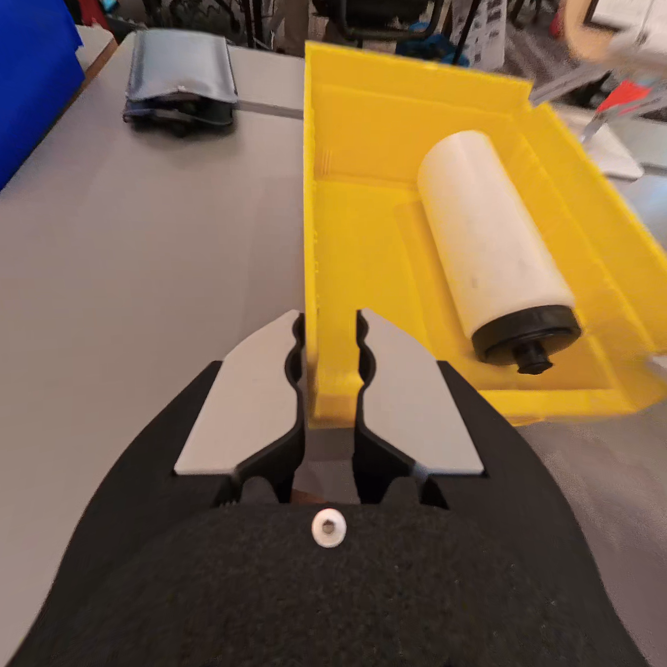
### Does the yellow bin near [361, 108] fall at a range of less than 11 centimeters from the camera?
A: Yes
B: No
B

### Does the white bottle near [483, 231] fall at a range of less than 10 centimeters from the camera?
A: Yes
B: No
B

### Does the grey pouch near [180, 79] fall at a range of less than 20 centimeters from the camera?
A: No
B: Yes
A

### Does the spot at [620, 346] fall at a range of less than 8.4 centimeters from the camera?
A: Yes
B: No
B

### Does the spot at [190, 19] fall at a range of less than 400 centimeters from the camera?
A: No
B: Yes
B

